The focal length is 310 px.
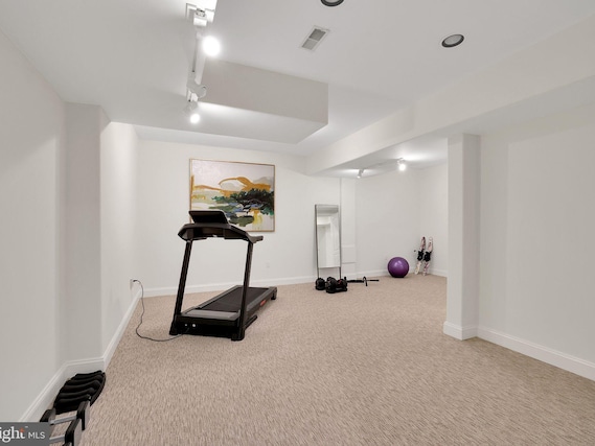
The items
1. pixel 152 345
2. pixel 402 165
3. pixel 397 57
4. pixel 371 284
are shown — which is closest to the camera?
pixel 397 57

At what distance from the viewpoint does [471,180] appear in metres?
3.00

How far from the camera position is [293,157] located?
18.7 feet

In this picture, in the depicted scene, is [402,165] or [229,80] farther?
[402,165]

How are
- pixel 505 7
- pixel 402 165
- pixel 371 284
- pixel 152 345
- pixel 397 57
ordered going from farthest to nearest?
pixel 371 284, pixel 402 165, pixel 152 345, pixel 397 57, pixel 505 7

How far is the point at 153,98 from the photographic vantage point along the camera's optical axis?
2.28 m

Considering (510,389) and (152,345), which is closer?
(510,389)

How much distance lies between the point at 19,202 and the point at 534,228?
3.67 meters

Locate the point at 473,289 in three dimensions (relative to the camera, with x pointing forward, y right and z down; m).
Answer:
(3.02, 1.79, 0.68)

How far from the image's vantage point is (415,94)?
3.04 m

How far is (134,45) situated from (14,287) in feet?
4.49

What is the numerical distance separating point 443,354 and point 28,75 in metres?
3.52

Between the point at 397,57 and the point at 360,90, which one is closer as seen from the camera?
the point at 397,57

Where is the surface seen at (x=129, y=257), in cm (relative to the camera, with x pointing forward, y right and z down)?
(387, -207, 43)

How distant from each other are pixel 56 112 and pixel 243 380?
2.30 meters

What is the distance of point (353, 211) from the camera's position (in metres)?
6.18

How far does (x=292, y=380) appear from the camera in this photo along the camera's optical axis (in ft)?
7.37

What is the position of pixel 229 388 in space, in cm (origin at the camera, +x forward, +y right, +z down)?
(217, -47, 116)

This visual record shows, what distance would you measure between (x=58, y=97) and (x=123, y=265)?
190 centimetres

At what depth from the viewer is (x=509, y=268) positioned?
278 centimetres

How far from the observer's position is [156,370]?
8.06ft

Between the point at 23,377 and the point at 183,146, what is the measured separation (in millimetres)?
3874

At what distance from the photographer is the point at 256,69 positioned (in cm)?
269
